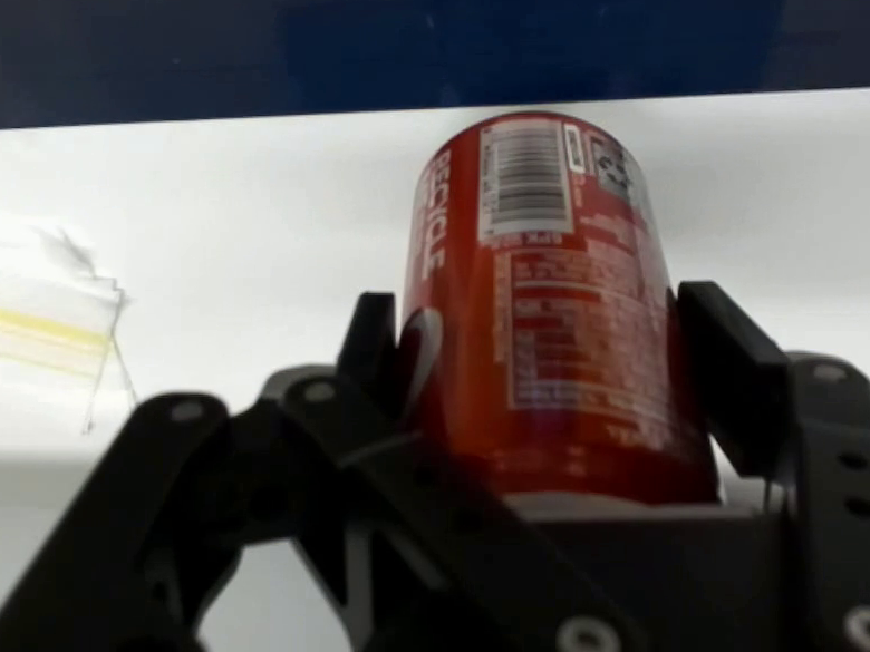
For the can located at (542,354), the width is 5 centimeters.
